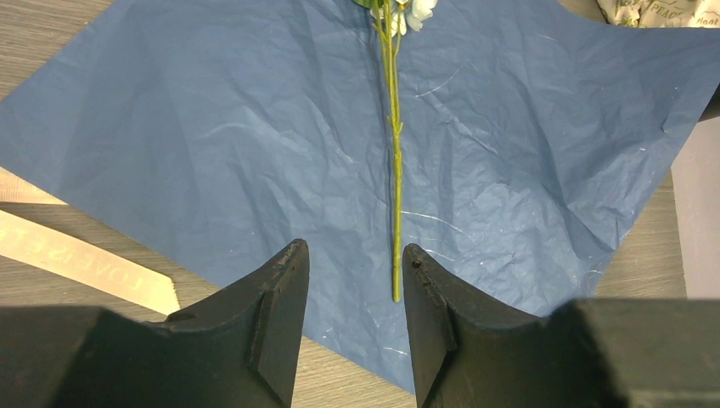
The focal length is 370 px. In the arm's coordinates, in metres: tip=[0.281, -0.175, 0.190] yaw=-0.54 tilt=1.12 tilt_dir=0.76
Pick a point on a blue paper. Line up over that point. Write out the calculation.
Blue paper: at (196, 123)
Where the gripper would land: (257, 261)
Offset right in the image ≈ -0.054 m
Offset up in the image ≈ 0.105 m
Image right, in the arm's axes = (cos(yaw), sin(yaw)) = (cos(-0.54), sin(-0.54)) = (0.858, -0.514)
Image up, in the arm's axes = (-sin(yaw), cos(yaw)) = (0.514, 0.858)
Move = offset right · image right + offset up · image up = -0.054 · (0.858, -0.514) + 0.105 · (0.514, 0.858) = (0.008, 0.118) m
Goal = tip + move = (0.281, -0.175) + (0.008, 0.118) = (0.289, -0.057) m
Length of the move = √(0.008² + 0.118²) = 0.118 m
Lined up before moving (within 0.02 m)? 0.118 ≥ 0.02, so no
